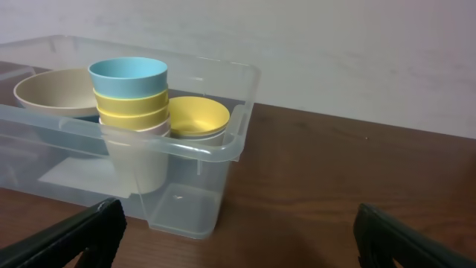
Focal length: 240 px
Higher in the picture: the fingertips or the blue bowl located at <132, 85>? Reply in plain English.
In the picture, the blue bowl located at <132, 85> appears higher than the fingertips.
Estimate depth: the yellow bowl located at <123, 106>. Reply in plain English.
The yellow bowl located at <123, 106> has a depth from the camera of 23 cm.
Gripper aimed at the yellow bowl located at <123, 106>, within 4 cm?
No
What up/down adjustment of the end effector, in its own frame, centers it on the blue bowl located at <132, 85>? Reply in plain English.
To line the gripper up with the blue bowl located at <132, 85> in its own frame, it must move 2 cm up.
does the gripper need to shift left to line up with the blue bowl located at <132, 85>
Yes
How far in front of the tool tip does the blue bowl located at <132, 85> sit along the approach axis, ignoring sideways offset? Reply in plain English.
The fingertips would come level with the blue bowl located at <132, 85> after a forward move of 14 cm.
